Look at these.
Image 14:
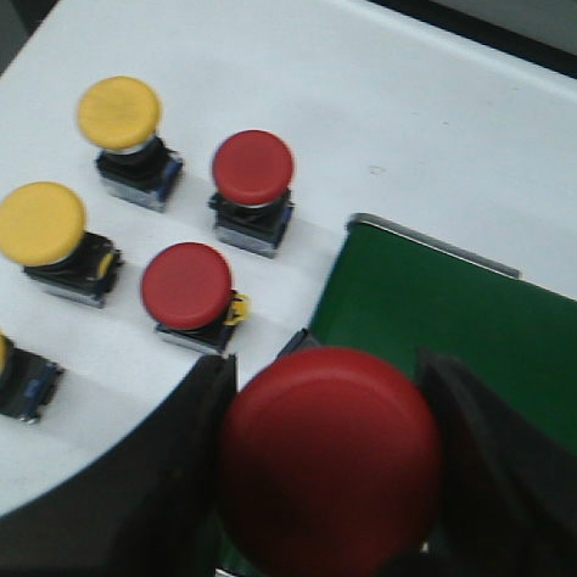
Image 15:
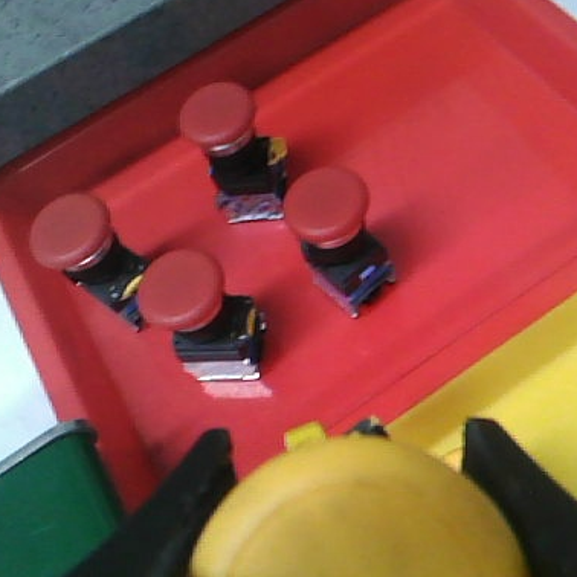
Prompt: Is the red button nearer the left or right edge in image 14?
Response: left

